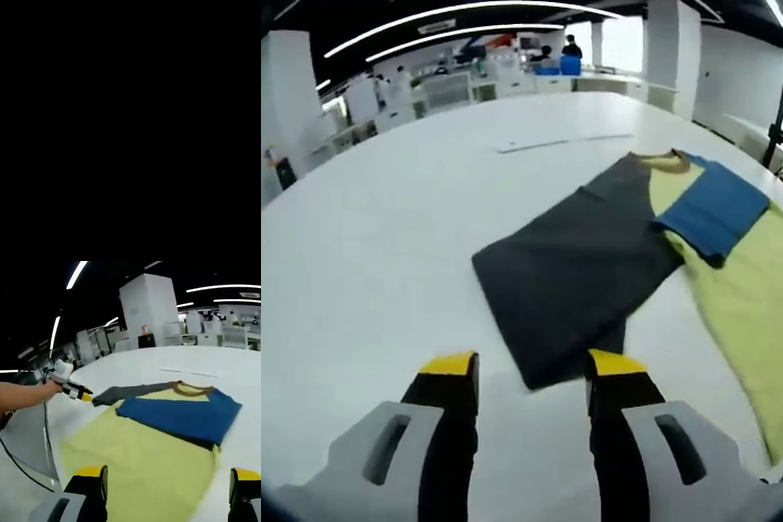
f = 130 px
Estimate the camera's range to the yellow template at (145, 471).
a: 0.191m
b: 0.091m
a: 0.191m
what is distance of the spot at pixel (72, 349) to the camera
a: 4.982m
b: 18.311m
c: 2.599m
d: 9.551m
a: 4.982m
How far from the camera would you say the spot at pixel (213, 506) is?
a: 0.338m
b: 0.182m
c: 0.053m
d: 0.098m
d: 0.098m
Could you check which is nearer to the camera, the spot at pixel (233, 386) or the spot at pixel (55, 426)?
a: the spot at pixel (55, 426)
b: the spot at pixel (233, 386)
b: the spot at pixel (233, 386)
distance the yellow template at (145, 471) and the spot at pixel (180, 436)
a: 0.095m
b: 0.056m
a: 0.095m
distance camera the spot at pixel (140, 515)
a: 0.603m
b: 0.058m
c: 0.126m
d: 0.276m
c: 0.126m
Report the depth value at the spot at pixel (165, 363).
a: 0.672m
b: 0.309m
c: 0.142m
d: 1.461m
a: 0.672m
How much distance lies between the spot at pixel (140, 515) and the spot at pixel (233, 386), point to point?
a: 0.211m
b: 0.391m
b: 0.391m
